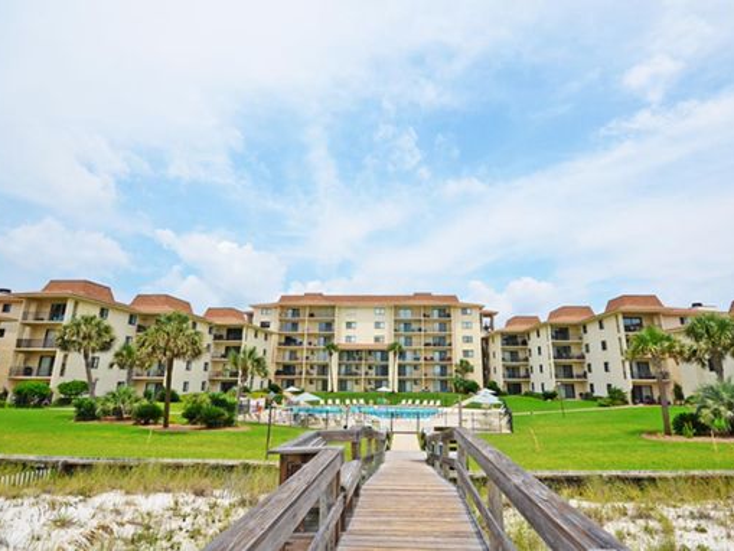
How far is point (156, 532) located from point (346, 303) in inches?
2004

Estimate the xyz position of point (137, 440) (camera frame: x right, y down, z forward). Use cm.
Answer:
(-899, 655, 1669)

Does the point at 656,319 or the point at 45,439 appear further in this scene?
the point at 656,319

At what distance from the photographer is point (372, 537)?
4.38 m

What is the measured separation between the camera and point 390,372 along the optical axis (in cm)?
5510

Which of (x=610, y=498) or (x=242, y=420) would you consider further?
(x=242, y=420)

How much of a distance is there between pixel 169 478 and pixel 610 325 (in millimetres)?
44932

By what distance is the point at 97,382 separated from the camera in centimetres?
3986

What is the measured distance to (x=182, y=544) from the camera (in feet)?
22.0

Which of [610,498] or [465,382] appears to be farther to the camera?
[465,382]

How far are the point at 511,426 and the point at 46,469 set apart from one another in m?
20.0

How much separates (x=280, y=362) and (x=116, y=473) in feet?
160

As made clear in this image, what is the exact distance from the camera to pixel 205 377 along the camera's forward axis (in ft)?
171

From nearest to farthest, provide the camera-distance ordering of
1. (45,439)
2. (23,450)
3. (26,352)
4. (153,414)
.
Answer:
(23,450) → (45,439) → (153,414) → (26,352)

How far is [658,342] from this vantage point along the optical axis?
19.0 meters

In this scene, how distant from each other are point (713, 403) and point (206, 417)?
2454 centimetres

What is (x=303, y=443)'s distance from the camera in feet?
17.9

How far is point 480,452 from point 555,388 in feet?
161

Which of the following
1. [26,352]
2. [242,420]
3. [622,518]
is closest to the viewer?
[622,518]

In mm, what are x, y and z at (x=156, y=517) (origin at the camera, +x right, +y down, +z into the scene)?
(-3860, 4475, 7787)

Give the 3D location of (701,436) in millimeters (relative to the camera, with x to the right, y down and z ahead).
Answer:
(15166, 7313, 17596)

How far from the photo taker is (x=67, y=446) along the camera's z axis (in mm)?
14531

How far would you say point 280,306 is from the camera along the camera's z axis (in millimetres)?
58488
